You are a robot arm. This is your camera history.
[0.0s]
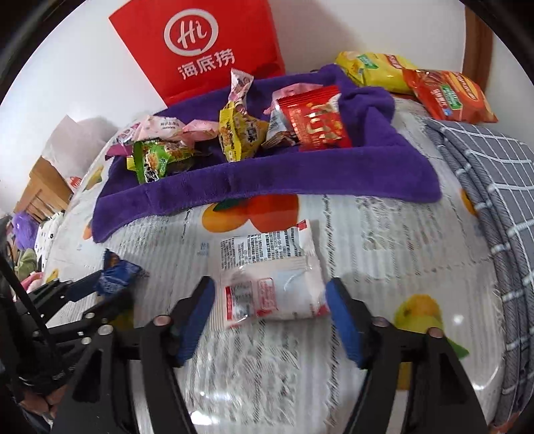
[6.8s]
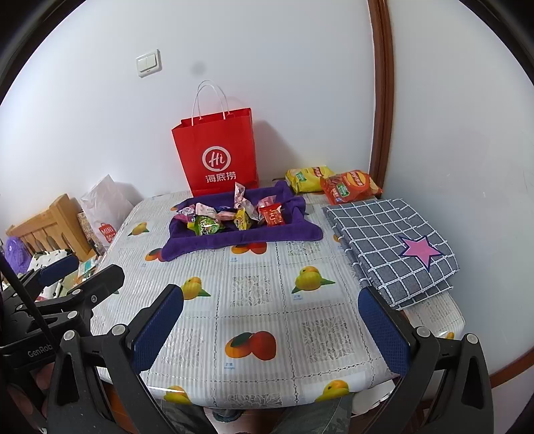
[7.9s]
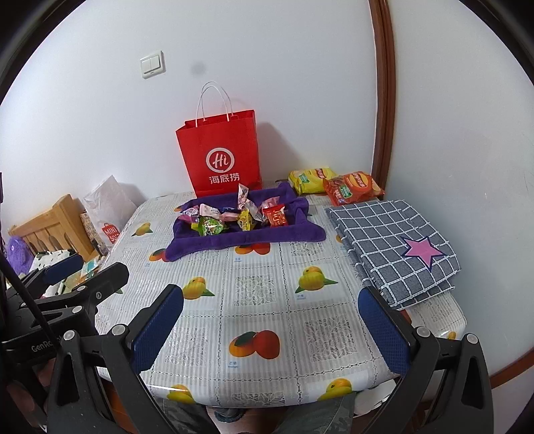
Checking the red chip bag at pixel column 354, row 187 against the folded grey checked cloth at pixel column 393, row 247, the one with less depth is the folded grey checked cloth.
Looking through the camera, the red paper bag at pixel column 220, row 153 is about 21.8 inches away.
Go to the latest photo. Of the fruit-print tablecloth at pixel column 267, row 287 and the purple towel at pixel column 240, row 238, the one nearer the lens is the fruit-print tablecloth.
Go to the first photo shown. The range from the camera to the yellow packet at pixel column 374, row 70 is 8.5 inches.
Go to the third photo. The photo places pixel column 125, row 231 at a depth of 23.0 inches.
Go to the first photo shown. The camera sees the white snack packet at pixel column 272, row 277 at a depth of 5.2 inches.
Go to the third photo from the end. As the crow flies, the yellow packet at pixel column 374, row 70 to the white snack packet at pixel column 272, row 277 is 12.9 inches.
